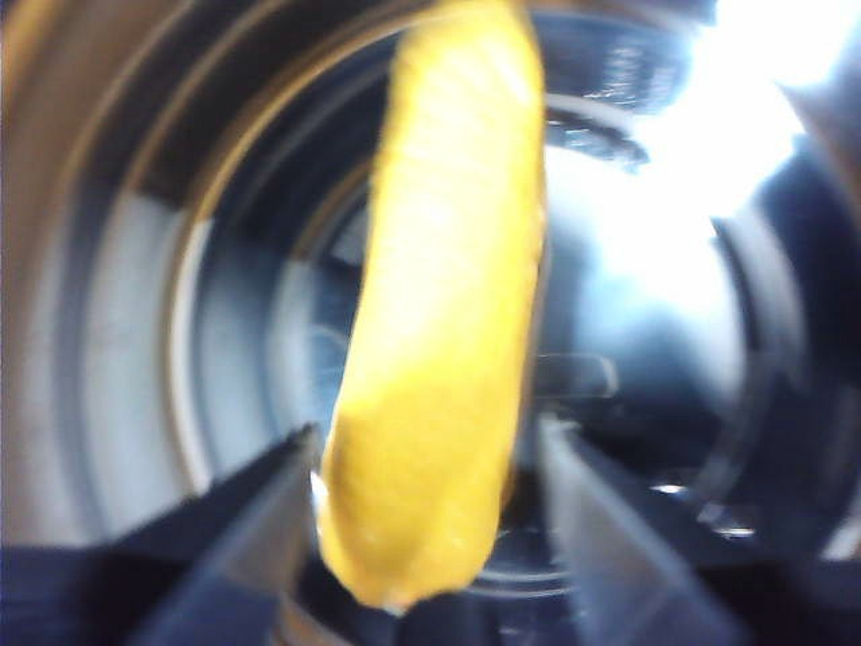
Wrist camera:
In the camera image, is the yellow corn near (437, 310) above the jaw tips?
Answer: Yes.
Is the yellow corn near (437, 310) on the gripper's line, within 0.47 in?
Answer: No.
